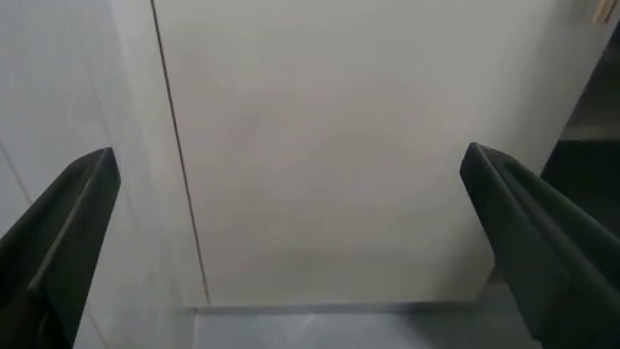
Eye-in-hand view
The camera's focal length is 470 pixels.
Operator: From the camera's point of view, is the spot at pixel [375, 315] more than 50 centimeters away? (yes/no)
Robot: Yes.
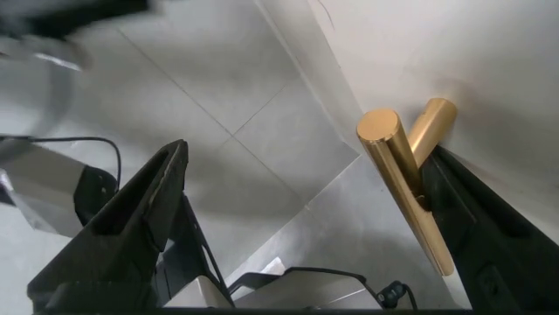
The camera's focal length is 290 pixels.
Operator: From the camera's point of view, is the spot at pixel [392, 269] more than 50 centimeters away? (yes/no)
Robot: Yes.
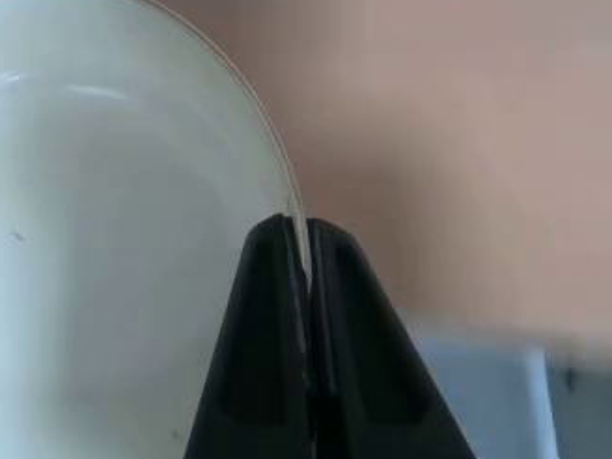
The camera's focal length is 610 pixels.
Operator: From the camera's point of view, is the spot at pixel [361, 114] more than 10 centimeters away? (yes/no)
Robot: Yes.
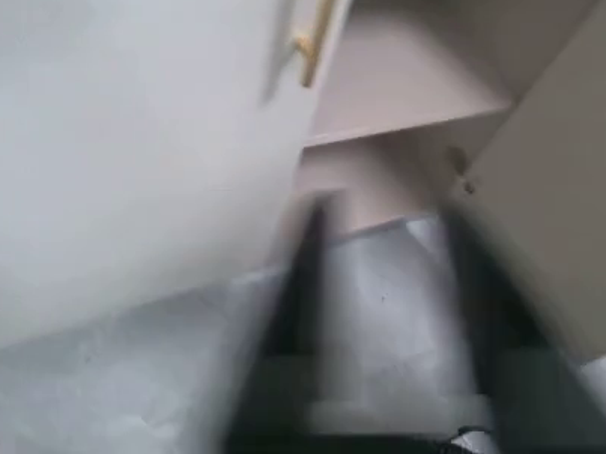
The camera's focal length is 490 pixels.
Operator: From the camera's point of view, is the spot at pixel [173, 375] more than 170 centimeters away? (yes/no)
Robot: No.
